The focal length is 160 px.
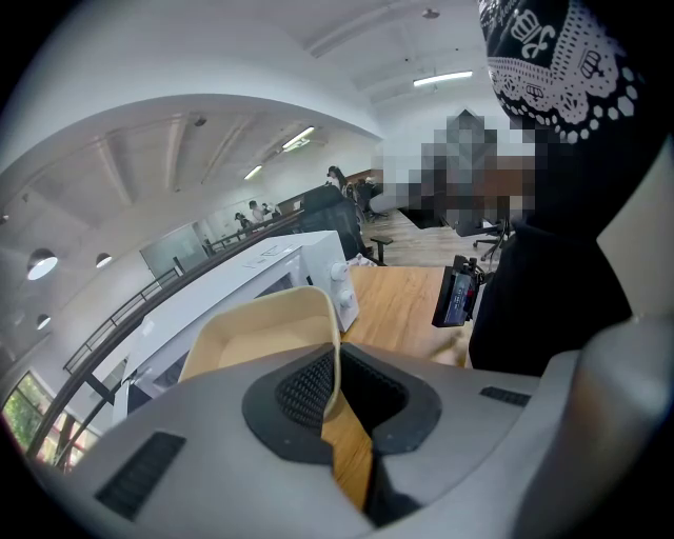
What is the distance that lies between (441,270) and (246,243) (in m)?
1.103

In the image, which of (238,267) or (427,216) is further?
(238,267)

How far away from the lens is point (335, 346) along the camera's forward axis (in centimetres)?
10.2

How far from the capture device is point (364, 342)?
34.8cm

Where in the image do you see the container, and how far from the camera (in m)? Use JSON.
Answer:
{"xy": [263, 333], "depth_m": 0.160}

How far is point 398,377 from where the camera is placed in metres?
0.061

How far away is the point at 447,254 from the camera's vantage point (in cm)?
196.9

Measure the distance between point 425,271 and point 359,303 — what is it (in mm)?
264

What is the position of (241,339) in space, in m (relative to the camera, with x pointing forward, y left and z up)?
(0.159, 0.112, -0.086)

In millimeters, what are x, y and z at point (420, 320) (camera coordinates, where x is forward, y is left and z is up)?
(351, -204, -133)

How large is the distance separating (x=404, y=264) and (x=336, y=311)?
1980 millimetres

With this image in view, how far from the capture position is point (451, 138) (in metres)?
0.129

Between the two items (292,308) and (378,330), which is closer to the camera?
(292,308)

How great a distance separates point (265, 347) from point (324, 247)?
0.200 meters

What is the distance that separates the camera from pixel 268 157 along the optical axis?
12.132 feet

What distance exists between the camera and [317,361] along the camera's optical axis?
81 millimetres

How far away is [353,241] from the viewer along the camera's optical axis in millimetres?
1414

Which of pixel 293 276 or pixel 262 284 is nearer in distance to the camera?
pixel 262 284
